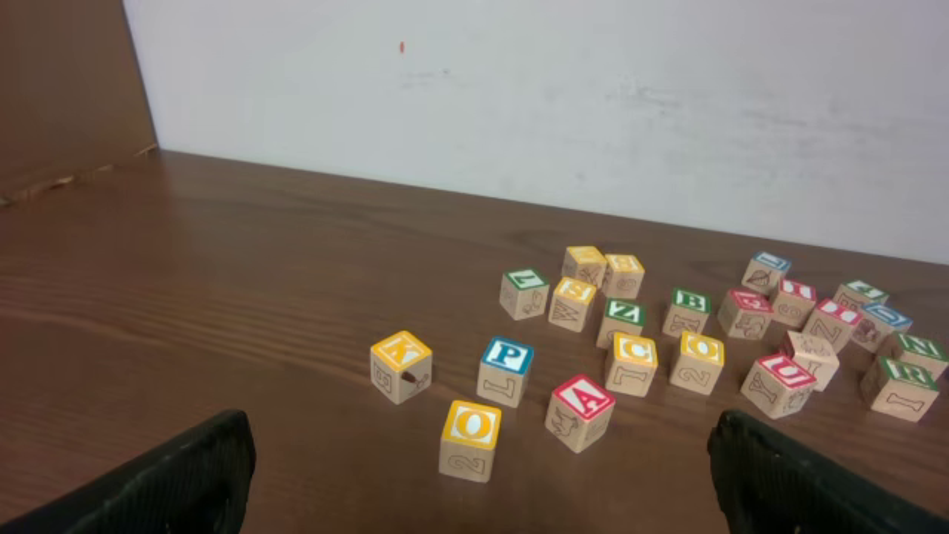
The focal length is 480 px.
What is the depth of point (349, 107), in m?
0.60
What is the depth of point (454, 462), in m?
0.27
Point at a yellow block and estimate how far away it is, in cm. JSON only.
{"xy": [401, 365], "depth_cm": 30.4}
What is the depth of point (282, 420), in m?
0.30
